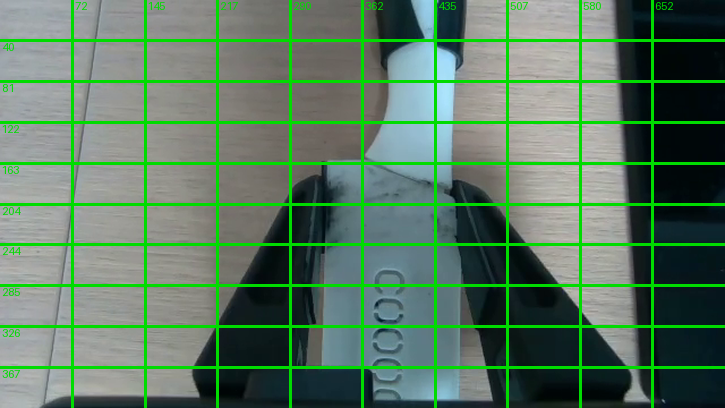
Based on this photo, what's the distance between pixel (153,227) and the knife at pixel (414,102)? approx. 10.8 cm
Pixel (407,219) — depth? approx. 12.1 cm
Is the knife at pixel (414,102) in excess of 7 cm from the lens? yes
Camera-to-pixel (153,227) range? approx. 14.1 cm
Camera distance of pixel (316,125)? approx. 15.0 cm
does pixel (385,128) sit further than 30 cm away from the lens no
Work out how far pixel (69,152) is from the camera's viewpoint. approx. 14.5 cm
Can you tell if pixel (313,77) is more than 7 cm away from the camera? yes
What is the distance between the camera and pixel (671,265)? approx. 14.2 cm
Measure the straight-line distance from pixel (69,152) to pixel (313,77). approx. 10.1 cm
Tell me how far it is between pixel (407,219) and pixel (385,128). approx. 3.3 cm
